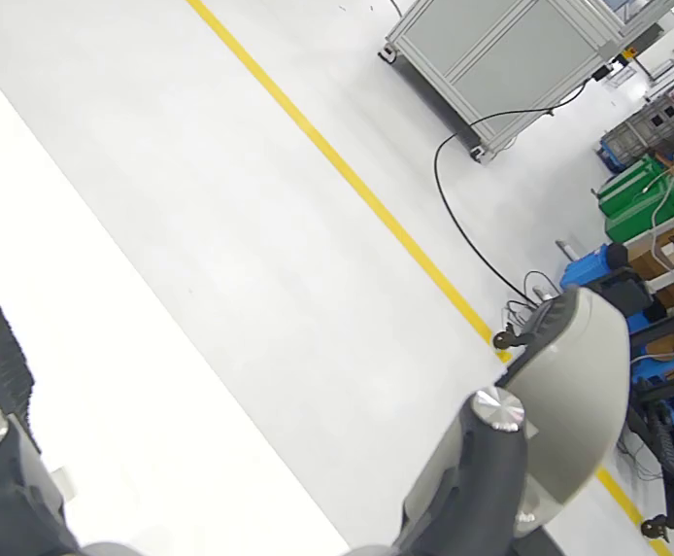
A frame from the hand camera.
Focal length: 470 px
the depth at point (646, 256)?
Approximately 2.651 metres.
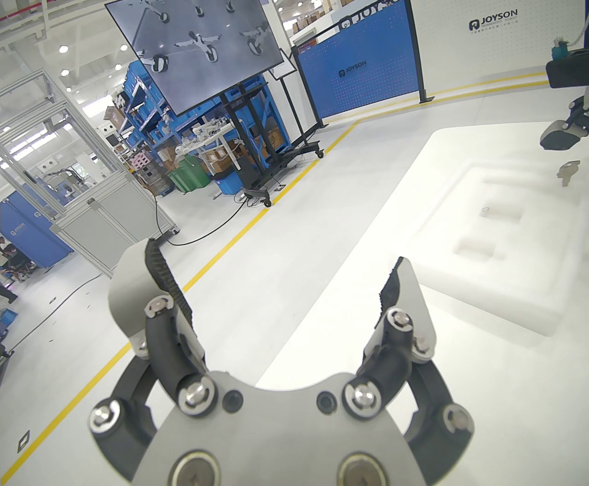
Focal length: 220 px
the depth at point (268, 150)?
Approximately 2.612 metres.
